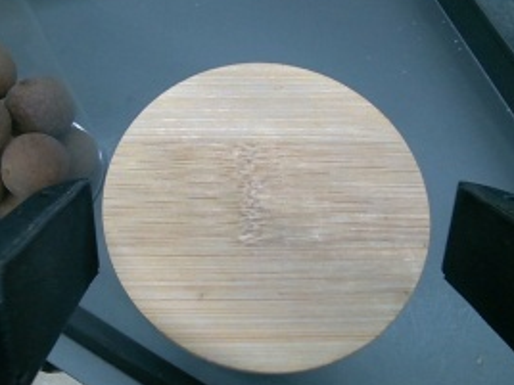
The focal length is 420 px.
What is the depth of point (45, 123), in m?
0.135
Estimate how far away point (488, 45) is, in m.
0.205
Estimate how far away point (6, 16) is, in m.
0.094
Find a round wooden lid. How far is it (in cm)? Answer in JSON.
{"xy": [265, 203], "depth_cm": 8.5}
